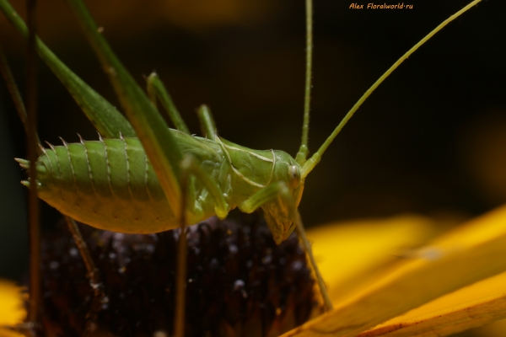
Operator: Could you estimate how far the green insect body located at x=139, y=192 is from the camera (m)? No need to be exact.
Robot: About 0.04 m.
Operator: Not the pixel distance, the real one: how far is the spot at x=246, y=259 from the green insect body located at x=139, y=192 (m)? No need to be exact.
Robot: It comes to 0.01 m.
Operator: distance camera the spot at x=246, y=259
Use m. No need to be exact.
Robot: The depth is 0.05 m.
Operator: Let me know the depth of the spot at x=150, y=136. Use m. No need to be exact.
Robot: The spot at x=150, y=136 sits about 0.04 m away.
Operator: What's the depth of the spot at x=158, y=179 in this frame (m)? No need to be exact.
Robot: Approximately 0.04 m.
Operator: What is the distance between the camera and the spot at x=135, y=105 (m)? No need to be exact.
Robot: Roughly 0.04 m.
